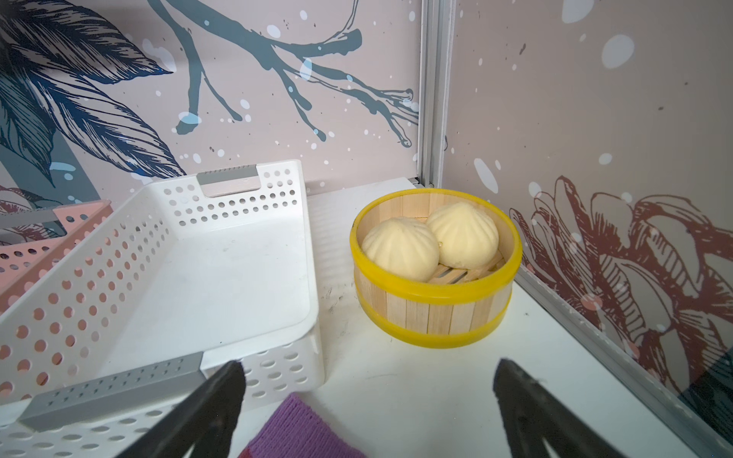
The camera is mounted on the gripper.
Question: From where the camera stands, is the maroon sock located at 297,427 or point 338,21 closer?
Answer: The maroon sock located at 297,427.

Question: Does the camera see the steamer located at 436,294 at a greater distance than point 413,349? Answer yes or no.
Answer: no

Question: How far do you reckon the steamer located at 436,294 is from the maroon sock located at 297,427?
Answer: It's about 12.9 cm.

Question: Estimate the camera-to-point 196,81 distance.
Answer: The camera is 39.7 cm from point 196,81.

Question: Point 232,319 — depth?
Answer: The depth is 25.8 cm.

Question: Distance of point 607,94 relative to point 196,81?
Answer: ~51.6 cm

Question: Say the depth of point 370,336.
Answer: I'd estimate 23.6 cm.

